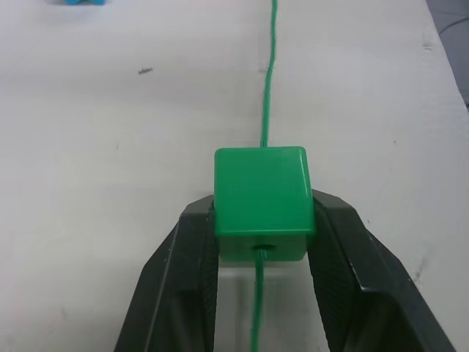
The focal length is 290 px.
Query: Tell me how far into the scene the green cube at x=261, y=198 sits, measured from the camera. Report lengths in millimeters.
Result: Approximately 83 millimeters.
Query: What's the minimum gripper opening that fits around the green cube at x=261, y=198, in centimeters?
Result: Approximately 2.8 centimeters.
